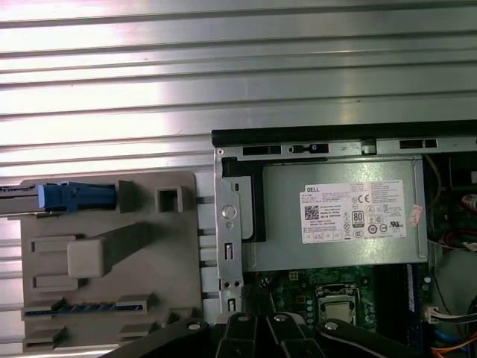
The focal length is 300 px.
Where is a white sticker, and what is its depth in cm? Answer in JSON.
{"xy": [343, 212], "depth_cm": 21.5}
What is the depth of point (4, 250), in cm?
36.6
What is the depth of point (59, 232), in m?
0.36
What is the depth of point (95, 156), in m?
0.37
